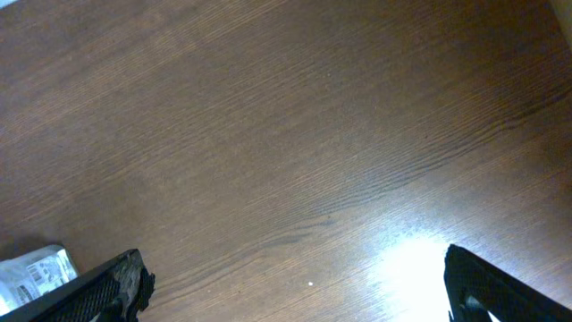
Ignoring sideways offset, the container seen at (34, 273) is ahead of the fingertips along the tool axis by 150 millimeters.
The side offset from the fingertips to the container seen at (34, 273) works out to 261 millimeters to the left.
